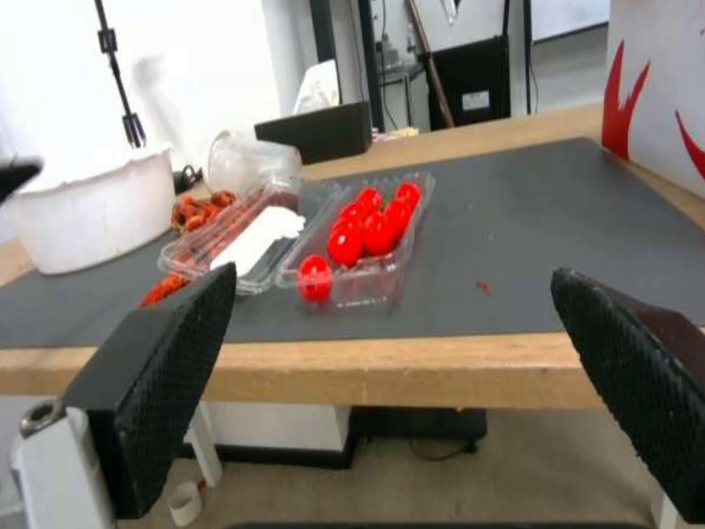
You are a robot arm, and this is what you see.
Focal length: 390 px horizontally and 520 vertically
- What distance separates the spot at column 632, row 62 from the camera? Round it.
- Somewhere near 36 centimeters.
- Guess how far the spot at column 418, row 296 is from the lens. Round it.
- Its depth is about 28 centimeters.
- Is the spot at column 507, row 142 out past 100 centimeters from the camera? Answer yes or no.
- No
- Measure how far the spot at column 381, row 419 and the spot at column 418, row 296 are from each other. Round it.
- Best guess: 103 centimeters.
